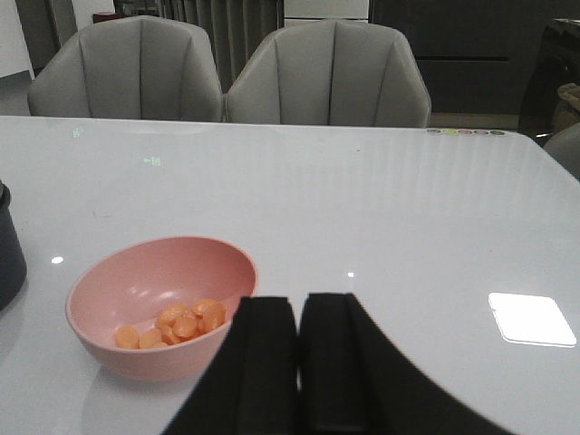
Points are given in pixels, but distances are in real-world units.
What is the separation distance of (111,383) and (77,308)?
59mm

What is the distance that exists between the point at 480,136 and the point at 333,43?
456mm

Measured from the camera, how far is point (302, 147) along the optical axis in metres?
0.754

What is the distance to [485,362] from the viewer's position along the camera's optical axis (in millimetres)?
332

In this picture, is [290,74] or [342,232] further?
[290,74]

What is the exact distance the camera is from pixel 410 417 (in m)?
0.069

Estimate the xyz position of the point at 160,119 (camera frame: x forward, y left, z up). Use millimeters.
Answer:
(1133, 338, 227)

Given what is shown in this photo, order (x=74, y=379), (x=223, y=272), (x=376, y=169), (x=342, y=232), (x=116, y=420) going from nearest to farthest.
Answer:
(x=116, y=420), (x=74, y=379), (x=223, y=272), (x=342, y=232), (x=376, y=169)

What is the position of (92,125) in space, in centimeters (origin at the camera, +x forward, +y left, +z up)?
(87.7, 39.4, 16.3)

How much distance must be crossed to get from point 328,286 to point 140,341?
0.554 ft

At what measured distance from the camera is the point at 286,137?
799mm

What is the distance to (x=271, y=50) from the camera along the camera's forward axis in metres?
1.061

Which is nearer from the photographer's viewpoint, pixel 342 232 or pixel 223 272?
pixel 223 272

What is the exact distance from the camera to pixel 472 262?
1.468 ft

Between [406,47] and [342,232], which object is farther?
[406,47]

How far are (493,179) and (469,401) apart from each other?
1.304 feet

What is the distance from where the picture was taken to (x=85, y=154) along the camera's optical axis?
0.731m

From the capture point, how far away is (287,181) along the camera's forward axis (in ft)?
2.054

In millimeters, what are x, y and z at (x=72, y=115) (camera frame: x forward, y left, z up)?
(1089, 539, 226)

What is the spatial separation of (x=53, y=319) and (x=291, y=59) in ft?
2.774

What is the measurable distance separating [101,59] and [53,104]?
0.160 metres

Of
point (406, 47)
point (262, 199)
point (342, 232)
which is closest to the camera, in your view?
point (342, 232)

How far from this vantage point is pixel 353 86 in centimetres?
105.8
